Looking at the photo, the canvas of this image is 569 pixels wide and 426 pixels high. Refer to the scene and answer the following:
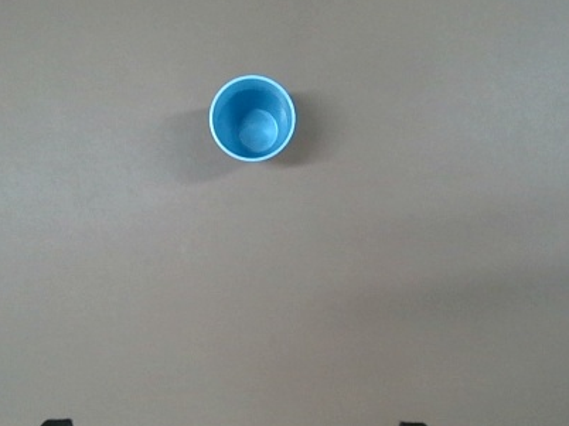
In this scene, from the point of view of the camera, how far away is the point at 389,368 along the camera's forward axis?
0.622 m

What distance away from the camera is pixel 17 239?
1.992ft

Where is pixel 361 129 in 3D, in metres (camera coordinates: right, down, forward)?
(0.084, -0.091, 0.612)

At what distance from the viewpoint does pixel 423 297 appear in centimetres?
62.0

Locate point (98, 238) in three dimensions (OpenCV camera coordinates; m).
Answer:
(-0.209, 0.029, 0.610)

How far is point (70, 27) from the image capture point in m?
0.601

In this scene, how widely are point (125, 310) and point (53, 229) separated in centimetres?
12.1

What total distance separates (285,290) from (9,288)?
314mm

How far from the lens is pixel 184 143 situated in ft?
1.996

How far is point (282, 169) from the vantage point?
2.007 feet

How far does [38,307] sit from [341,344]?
13.70 inches

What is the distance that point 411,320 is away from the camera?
0.621 meters

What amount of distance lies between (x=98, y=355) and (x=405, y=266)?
365 millimetres

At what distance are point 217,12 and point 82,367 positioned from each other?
42.5cm

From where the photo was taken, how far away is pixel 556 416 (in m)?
0.629

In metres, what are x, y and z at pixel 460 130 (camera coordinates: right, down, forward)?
(0.194, -0.090, 0.614)

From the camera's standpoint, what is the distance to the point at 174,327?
61.5 cm

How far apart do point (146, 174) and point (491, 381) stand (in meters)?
0.458
